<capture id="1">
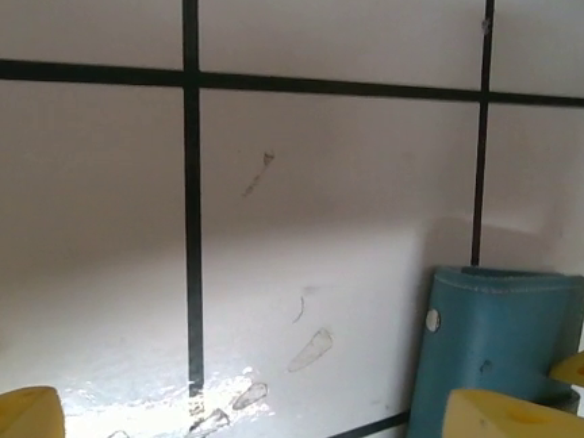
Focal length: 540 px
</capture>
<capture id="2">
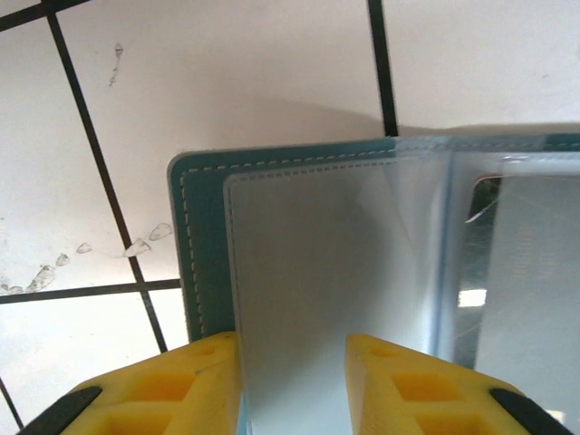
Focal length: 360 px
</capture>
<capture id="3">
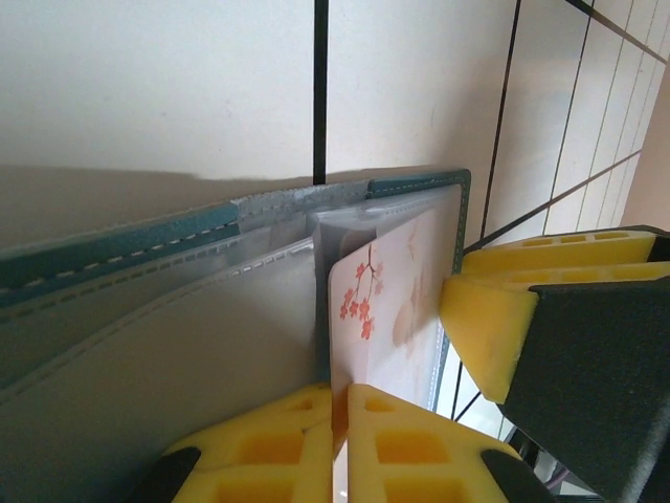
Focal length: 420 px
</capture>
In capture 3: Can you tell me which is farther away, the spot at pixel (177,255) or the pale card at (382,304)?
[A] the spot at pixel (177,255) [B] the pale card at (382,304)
[B] the pale card at (382,304)
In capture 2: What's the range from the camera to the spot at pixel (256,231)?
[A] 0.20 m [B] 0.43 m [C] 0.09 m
[C] 0.09 m
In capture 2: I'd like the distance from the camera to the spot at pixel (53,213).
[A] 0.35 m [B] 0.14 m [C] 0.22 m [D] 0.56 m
[B] 0.14 m
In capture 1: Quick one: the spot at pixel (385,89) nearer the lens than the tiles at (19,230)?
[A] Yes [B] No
[B] No
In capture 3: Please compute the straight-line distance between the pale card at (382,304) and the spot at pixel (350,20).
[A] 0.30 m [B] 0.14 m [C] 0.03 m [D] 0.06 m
[D] 0.06 m
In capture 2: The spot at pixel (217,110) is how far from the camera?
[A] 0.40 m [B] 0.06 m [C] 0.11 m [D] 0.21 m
[C] 0.11 m
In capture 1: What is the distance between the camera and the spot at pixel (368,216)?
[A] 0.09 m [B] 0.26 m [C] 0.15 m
[C] 0.15 m
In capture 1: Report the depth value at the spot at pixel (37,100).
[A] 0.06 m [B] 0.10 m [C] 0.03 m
[B] 0.10 m
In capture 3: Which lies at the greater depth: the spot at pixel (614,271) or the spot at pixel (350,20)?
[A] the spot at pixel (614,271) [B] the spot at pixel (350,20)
[A] the spot at pixel (614,271)
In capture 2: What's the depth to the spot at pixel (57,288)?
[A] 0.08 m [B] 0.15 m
[B] 0.15 m
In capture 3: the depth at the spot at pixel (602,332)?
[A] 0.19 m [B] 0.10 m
[B] 0.10 m
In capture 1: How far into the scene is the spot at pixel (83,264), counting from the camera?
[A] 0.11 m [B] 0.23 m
[A] 0.11 m
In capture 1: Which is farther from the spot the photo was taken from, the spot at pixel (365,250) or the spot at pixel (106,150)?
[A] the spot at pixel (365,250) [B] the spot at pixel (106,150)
[A] the spot at pixel (365,250)
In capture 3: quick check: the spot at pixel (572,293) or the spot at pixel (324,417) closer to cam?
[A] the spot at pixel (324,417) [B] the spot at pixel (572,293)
[A] the spot at pixel (324,417)
